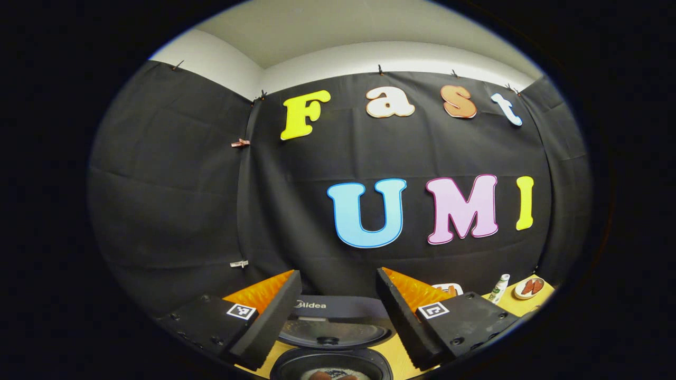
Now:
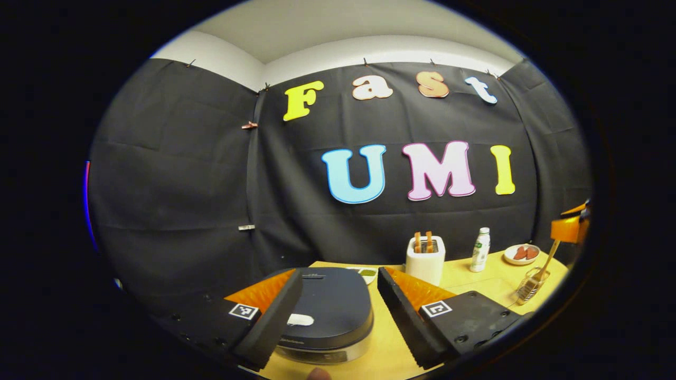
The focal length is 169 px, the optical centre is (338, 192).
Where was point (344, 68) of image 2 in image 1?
[355, 76]
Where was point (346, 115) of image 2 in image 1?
[358, 136]
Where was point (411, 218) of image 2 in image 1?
[427, 262]
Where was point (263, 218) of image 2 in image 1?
[257, 254]
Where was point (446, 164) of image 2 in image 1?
[472, 203]
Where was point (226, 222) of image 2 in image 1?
[215, 259]
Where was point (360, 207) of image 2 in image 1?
[372, 251]
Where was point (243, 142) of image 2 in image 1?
[232, 164]
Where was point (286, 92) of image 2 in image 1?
[285, 102]
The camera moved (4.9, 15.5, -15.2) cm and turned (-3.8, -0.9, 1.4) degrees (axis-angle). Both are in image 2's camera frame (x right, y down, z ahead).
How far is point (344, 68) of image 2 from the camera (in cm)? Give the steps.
In image 1: (355, 76)
Lens distortion: too large to triangulate
Depth: about 86.8 cm
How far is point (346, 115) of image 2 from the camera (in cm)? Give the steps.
In image 1: (358, 136)
Lens distortion: too large to triangulate
Depth: about 85.1 cm
